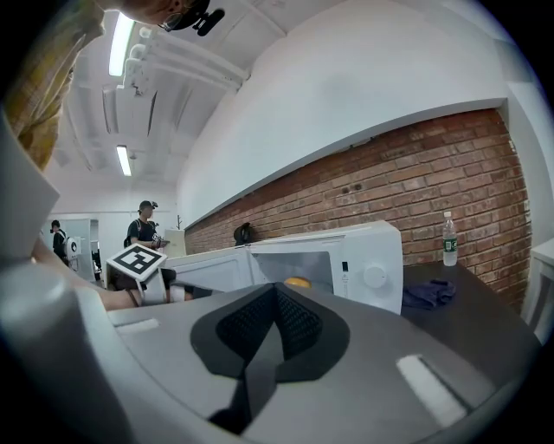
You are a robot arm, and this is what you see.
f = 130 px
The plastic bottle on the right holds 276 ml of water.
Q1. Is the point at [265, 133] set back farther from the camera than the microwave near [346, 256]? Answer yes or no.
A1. yes

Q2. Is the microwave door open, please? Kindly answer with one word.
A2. Yes

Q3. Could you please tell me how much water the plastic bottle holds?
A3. 276 ml

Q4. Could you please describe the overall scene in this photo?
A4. This is a wide, fisheye view of an indoor room with white walls, a section of exposed brick and long ceiling lights. A white microwave with its door open sits on a dark surface, with a dark cloth and a clear bottle to its right. A few people can be seen on the left side, and part of a gripper fills the foreground.

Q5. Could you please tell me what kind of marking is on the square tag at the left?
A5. It has a black-and-white blocky pattern, like a fiducial marker.

